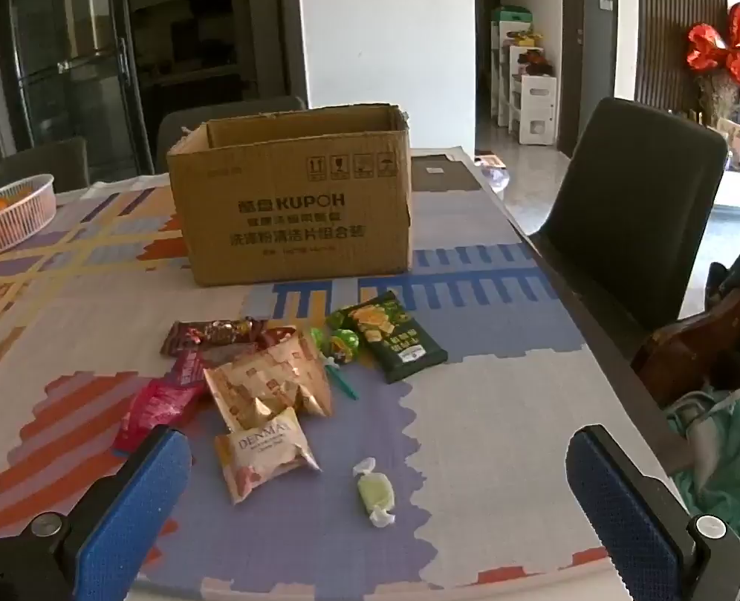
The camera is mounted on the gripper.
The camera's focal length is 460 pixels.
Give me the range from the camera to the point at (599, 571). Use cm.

It's 19.5 cm away.

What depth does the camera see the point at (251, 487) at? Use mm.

Its depth is about 255 mm.

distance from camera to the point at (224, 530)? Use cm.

That's 23.7 cm.

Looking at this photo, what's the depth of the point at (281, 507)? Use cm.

The point at (281, 507) sits about 25.2 cm away.

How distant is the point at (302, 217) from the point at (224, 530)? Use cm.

28.6 cm

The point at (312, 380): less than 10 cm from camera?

Nope.

